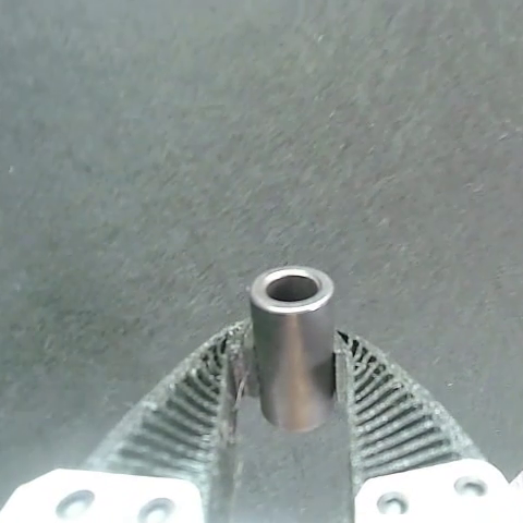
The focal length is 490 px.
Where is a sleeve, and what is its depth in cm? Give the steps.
Pixel: (290, 361)
Edges: (291, 266), (295, 430)
Span in the image = √((295 - 291)² + (430 - 266)²) = 164 px
Actual span ≈ 4.0 cm
Depth = focal length × actual span / span in the image = 490 × 4.0 / 164 = 12.0 cm
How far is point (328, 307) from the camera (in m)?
0.11
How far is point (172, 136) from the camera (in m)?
0.18
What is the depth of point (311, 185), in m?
0.21
